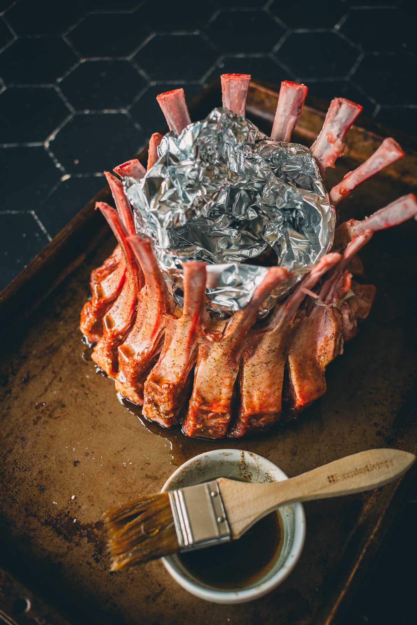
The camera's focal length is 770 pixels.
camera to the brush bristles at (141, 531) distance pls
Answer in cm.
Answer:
47.3 cm.
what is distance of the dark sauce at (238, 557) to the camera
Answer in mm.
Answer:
497 mm.
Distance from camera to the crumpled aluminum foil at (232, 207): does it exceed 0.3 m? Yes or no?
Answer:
Yes.
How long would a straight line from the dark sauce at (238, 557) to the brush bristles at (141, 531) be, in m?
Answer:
0.069 m.
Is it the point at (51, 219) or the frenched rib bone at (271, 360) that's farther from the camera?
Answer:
The point at (51, 219).
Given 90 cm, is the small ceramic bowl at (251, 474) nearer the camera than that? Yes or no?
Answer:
Yes.
